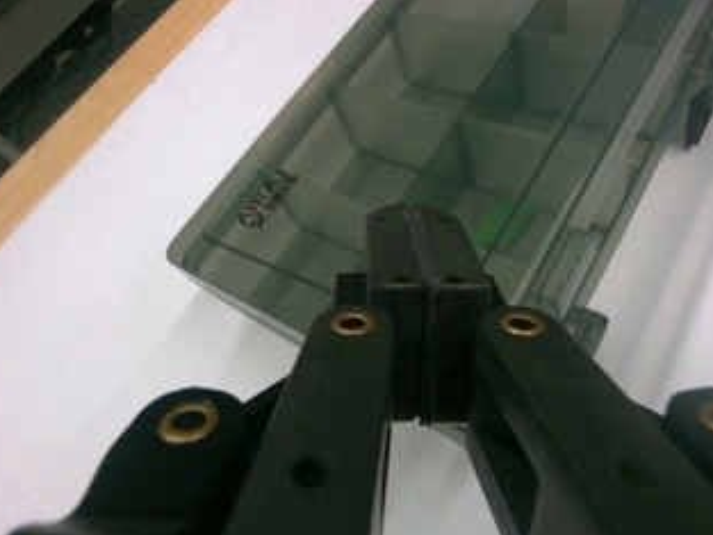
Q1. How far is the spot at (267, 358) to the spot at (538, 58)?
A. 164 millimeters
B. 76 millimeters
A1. A

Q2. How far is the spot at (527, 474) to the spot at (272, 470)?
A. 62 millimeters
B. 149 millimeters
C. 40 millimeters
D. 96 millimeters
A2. C

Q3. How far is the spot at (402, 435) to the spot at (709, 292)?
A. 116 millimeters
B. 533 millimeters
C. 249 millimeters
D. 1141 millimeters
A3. A

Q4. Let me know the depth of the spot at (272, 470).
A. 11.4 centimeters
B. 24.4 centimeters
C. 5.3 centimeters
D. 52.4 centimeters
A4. C

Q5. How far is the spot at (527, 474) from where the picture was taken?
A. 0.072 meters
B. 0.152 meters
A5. A

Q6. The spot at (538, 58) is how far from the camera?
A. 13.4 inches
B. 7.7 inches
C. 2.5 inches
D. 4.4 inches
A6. B

